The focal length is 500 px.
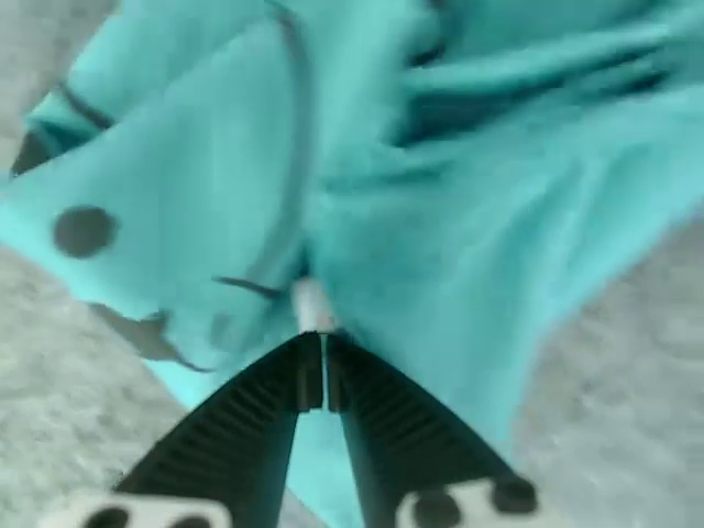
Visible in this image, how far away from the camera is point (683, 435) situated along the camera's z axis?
0.535 ft

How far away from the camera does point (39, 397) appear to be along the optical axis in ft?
0.543

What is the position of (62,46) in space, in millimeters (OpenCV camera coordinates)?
(-71, -54, 128)

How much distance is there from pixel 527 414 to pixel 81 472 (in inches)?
6.10

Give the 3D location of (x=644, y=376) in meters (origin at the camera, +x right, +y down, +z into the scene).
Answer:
(0.092, 0.036, 0.153)

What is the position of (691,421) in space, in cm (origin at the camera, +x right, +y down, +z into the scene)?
(11.3, 5.2, 16.0)

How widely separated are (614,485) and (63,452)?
19.3 cm

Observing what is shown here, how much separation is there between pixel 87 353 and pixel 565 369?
0.148m

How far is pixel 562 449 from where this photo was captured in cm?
16.8

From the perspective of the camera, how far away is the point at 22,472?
0.181 meters

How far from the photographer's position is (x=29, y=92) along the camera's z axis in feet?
0.439

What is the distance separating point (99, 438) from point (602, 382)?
0.544ft

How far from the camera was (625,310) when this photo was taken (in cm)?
14.4

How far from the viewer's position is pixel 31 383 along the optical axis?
0.535 ft

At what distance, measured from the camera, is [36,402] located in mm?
166

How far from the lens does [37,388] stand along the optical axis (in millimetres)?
164

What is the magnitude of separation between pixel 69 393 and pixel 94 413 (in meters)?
0.010

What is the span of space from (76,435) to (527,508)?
15.5cm
